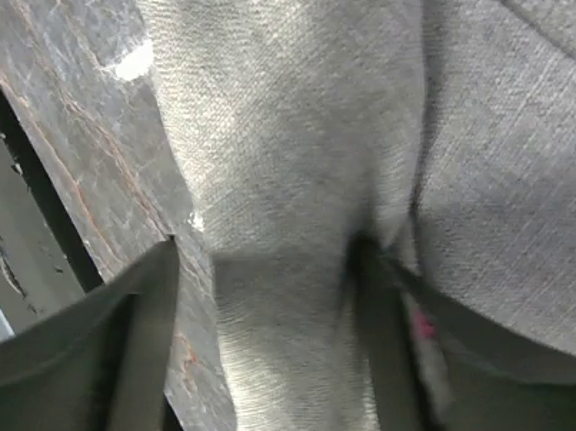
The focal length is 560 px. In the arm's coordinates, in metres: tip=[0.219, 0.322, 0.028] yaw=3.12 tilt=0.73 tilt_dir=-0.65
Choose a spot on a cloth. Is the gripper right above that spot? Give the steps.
Cloth: pixel (358, 77)
Going straight down, the gripper lands at: (267, 257)
Error right in the picture ≈ 0.024 m
Error up in the picture ≈ 0.054 m
Picture right, in the arm's axes = (cos(yaw), sin(yaw)) = (cos(3.12), sin(3.12)) = (-1.000, 0.022)
Picture up, in the arm's axes = (-sin(yaw), cos(yaw)) = (-0.022, -1.000)
Move = error right × picture right + error up × picture up = 0.024 × (-1.000, 0.022) + 0.054 × (-0.022, -1.000) = (-0.025, -0.053) m
New position = tip + move = (0.219, 0.322) + (-0.025, -0.053) = (0.194, 0.269) m
Distance to move = √((-0.025)² + (-0.053)²) = 0.059 m
Lined up (within 0.02 m)? 0.059 ≥ 0.02, so no
